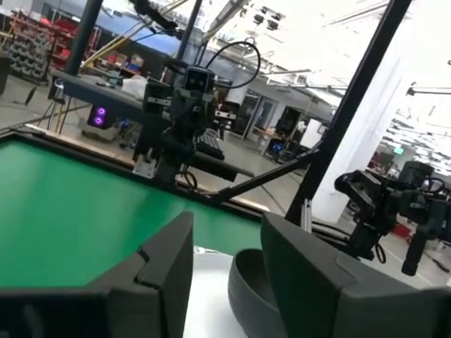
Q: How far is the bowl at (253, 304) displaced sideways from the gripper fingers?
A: 4.6 centimeters right
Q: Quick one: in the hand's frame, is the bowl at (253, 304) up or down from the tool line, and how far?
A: 19.4 centimeters down
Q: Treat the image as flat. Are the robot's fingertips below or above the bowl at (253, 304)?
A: above
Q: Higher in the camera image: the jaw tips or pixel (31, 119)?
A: pixel (31, 119)
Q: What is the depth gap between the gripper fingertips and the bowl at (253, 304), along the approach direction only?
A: 16.6 centimeters
